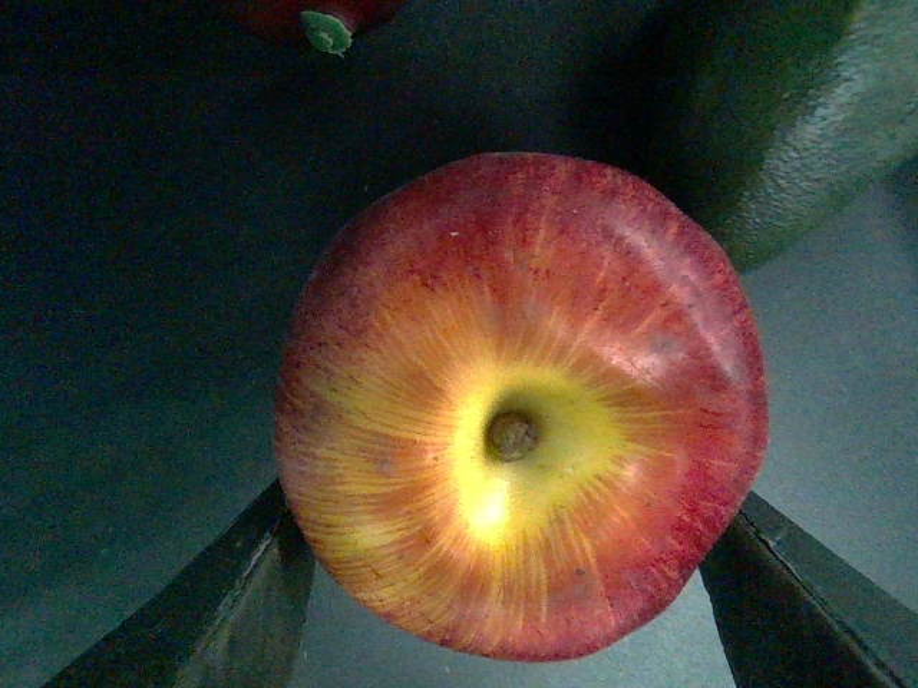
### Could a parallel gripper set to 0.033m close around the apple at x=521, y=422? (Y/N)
N

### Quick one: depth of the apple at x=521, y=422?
approx. 7.2cm

